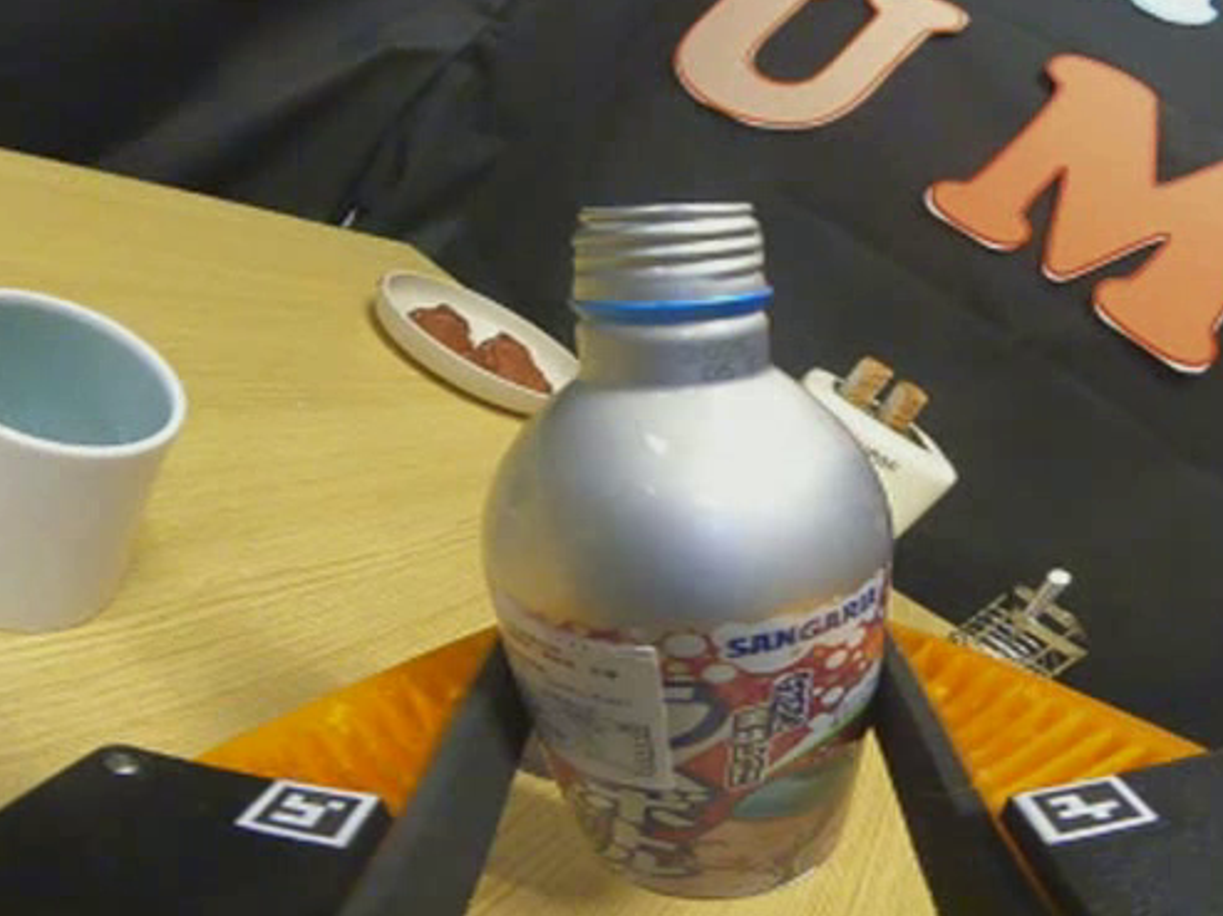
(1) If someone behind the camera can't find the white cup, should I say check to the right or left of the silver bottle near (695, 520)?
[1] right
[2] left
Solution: [2]
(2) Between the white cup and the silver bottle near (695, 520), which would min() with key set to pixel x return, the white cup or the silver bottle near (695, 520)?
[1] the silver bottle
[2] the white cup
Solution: [2]
